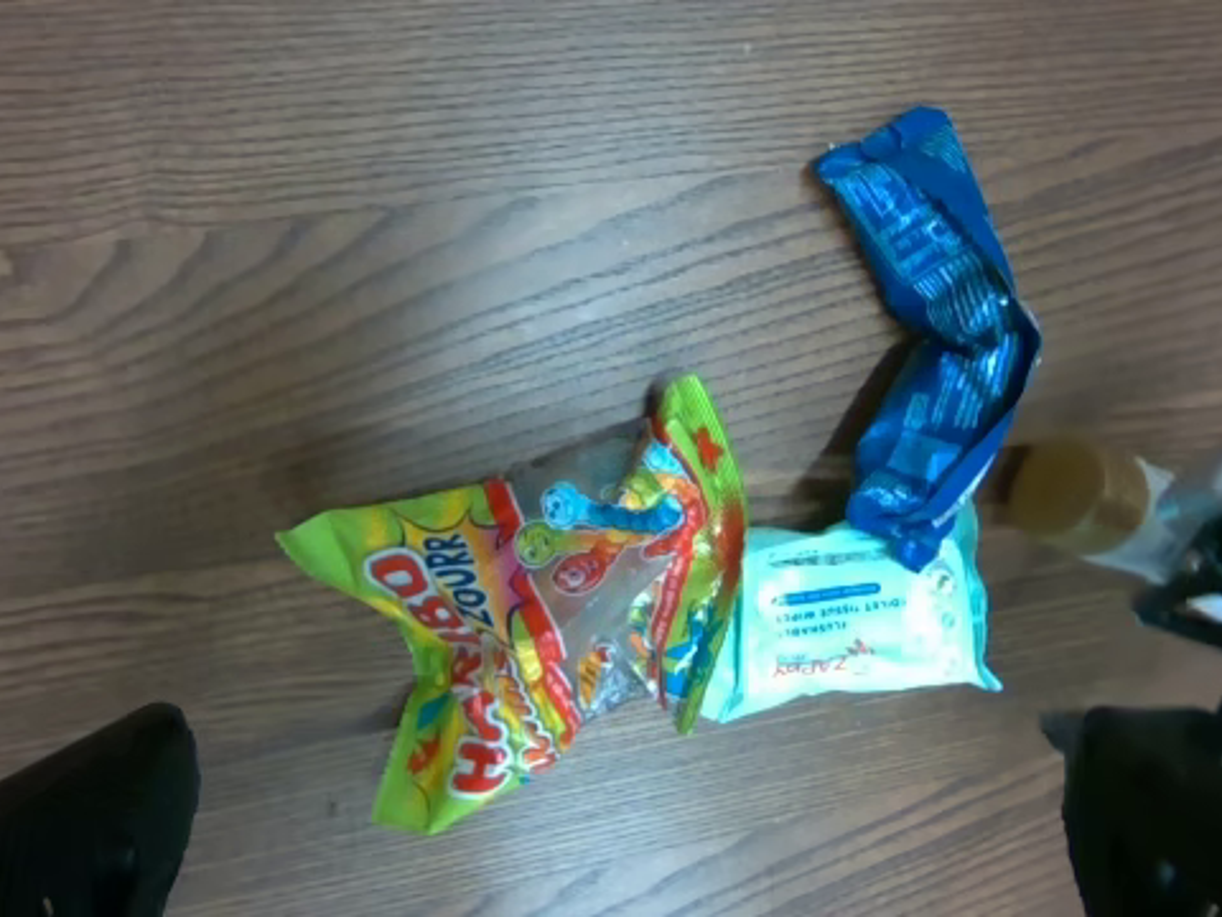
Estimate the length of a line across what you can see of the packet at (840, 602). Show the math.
Real span ~ 6.6 cm
Opposite edges: (832, 529), (850, 691)
Span in pixels = sqrt((850 - 832)**2 + (691 - 529)**2) = 163 px
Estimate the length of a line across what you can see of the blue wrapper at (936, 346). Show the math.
Real span ~ 16.6 cm
Opposite edges: (914, 111), (953, 524)
Span in pixels = sqrt((953 - 914)**2 + (524 - 111)**2) = 415 px
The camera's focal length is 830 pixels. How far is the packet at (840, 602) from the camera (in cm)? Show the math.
Distance = focal length * real span / span in pixels = 830 * 6.6 / 163 = 33.6 cm
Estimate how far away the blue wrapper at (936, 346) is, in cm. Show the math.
Distance = focal length * real span / span in pixels = 830 * 16.6 / 415 = 33.2 cm
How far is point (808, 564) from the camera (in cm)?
32.8
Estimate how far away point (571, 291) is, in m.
0.33
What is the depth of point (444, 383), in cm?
32.1
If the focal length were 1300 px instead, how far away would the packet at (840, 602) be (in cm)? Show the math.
Distance = focal length * real span / span in pixels = 1300 * 6.6 / 163 = 52.6 cm
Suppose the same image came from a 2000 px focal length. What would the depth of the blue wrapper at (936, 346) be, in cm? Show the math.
Distance = focal length * real span / span in pixels = 2000 * 16.6 / 415 = 80.0 cm
